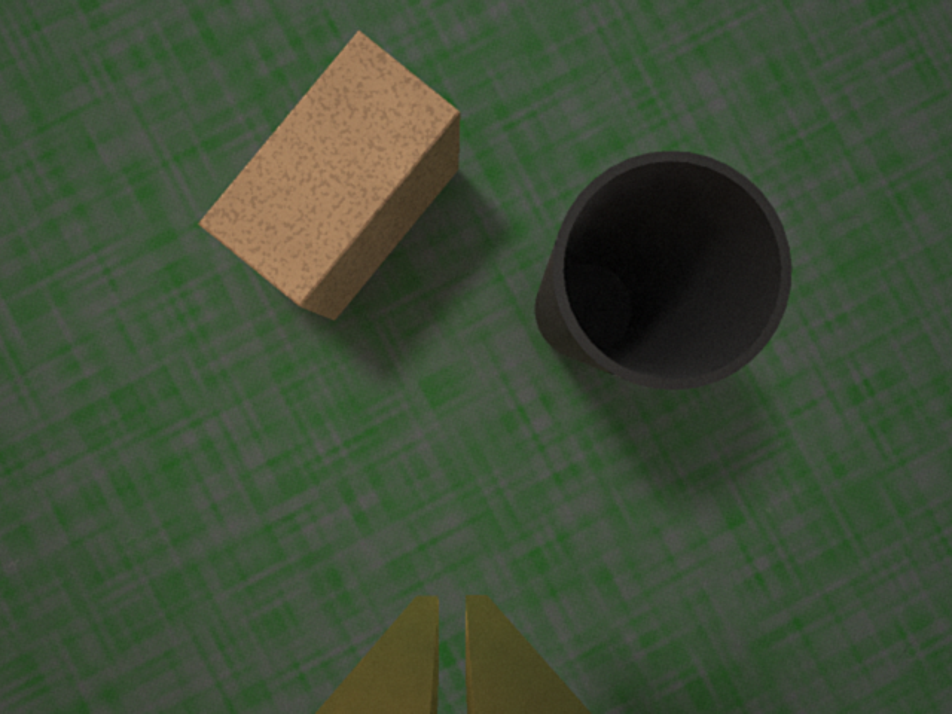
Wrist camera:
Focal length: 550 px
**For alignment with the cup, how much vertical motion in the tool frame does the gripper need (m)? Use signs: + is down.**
-0.090

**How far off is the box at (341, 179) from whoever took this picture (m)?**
0.203

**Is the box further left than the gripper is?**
Yes

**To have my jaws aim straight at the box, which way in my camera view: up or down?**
up

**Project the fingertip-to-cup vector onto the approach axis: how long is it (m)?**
0.107

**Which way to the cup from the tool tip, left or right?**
right

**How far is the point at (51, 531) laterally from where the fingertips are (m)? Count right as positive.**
-0.186

